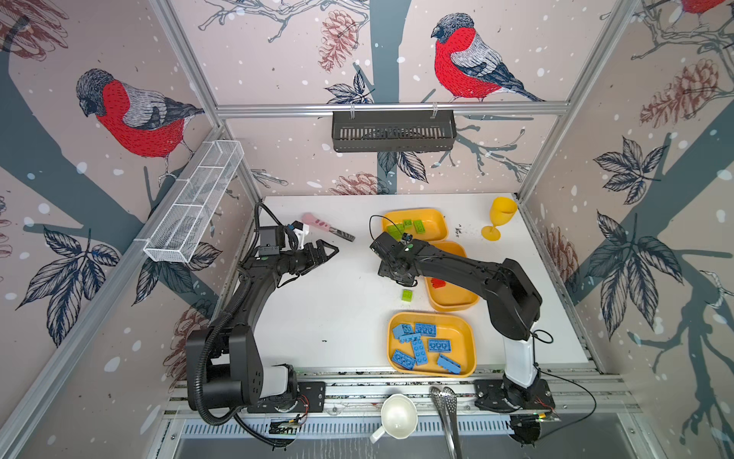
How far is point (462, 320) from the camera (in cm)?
82.3
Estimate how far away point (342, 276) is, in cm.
99.7
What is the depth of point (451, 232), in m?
1.115
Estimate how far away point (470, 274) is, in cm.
54.8
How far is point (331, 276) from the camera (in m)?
0.997
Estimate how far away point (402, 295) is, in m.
0.928
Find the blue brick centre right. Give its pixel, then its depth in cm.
(436, 345), 81.3 cm
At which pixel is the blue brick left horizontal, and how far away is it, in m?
(400, 358), 0.790 m
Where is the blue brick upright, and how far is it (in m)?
(420, 356), 0.799 m
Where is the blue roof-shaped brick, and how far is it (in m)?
(399, 330), 0.831 m
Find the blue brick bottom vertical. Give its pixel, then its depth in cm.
(407, 338), 82.3 cm
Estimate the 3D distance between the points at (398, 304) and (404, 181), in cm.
56.2
